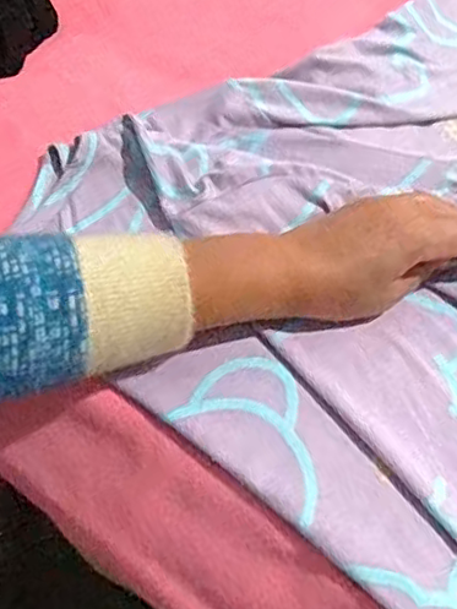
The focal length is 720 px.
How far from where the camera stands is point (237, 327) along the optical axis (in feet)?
1.495

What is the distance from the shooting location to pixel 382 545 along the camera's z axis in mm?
415

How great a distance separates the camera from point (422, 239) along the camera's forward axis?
442mm

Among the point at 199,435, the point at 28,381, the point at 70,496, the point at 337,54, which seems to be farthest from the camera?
the point at 337,54

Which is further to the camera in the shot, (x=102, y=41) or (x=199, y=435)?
(x=102, y=41)

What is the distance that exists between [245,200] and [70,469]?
20.9 cm

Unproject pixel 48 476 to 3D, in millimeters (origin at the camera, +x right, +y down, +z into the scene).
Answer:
(-119, 108, 487)

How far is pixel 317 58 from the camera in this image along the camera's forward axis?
54.4 cm

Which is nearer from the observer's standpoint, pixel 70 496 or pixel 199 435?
pixel 199 435

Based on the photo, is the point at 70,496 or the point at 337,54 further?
the point at 337,54

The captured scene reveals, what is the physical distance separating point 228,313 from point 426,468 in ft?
0.455

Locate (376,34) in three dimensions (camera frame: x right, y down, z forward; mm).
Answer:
(120, -220, 568)

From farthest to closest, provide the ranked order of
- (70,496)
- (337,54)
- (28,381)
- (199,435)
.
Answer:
(337,54), (70,496), (199,435), (28,381)

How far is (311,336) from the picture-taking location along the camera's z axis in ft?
1.523

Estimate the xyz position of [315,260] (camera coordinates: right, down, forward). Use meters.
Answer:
(0.051, -0.028, 0.437)

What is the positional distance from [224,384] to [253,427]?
0.097 feet

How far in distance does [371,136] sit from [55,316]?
27.9 centimetres

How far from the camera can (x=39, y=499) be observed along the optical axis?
495 millimetres

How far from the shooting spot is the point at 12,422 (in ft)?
1.601

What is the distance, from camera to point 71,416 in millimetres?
469

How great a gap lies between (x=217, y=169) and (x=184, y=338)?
0.451ft

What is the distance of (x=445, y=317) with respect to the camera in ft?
1.558
